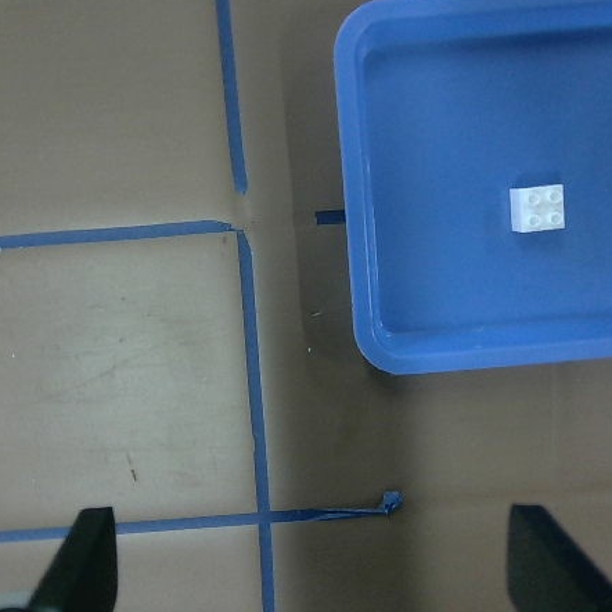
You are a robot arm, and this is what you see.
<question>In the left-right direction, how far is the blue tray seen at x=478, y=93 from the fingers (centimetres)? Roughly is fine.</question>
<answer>14 cm to the right, roughly.</answer>
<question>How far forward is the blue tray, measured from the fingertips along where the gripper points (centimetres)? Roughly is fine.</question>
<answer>34 cm more.</answer>
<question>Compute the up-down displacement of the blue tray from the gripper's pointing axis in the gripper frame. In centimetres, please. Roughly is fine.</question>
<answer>Just 16 cm up.</answer>
